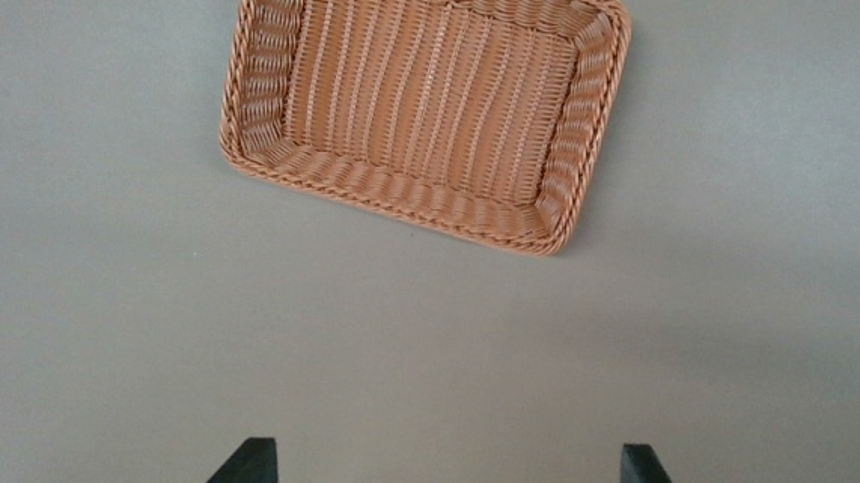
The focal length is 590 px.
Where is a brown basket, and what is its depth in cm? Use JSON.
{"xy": [423, 82], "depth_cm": 58.3}
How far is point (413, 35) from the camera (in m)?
0.575
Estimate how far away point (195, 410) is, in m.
0.661
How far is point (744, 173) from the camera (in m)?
0.596
